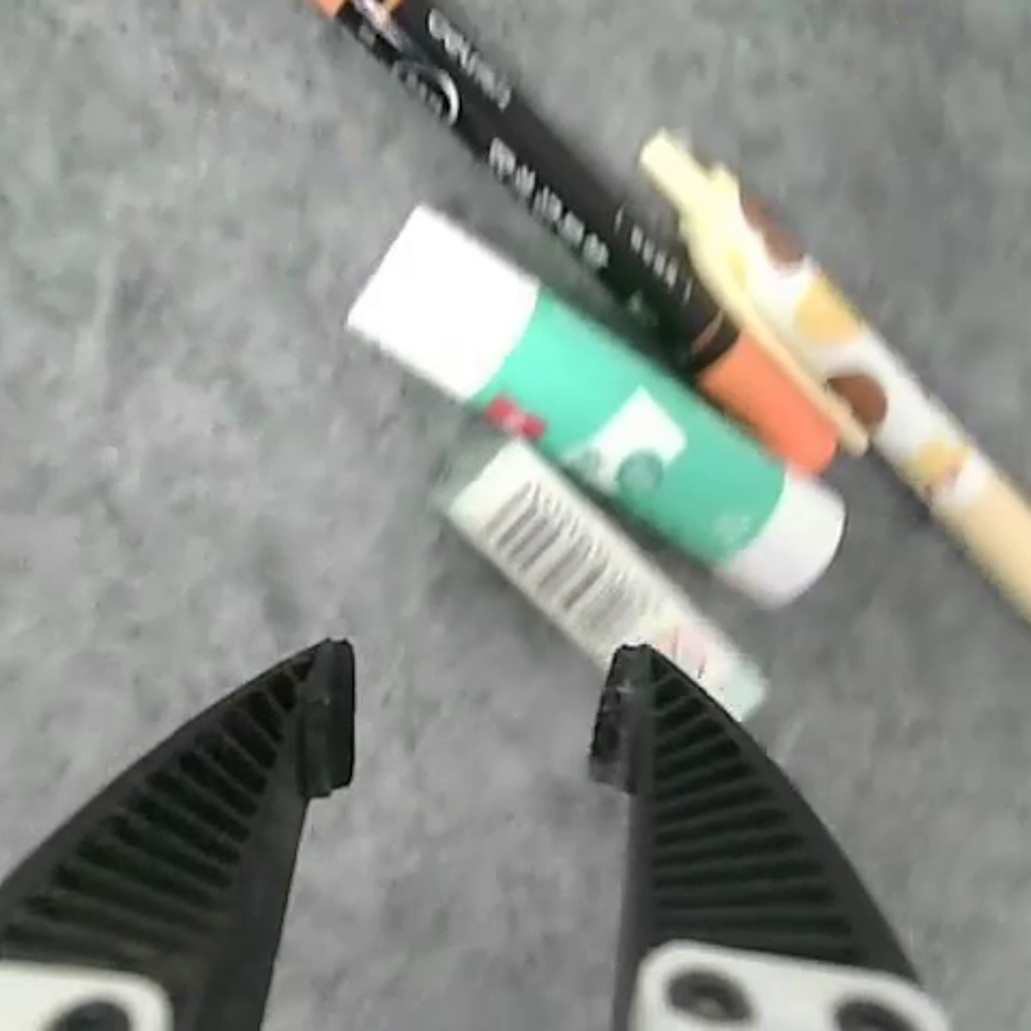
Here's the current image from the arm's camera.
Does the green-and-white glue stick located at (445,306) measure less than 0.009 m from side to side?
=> no
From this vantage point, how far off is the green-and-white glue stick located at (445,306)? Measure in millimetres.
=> 138 mm
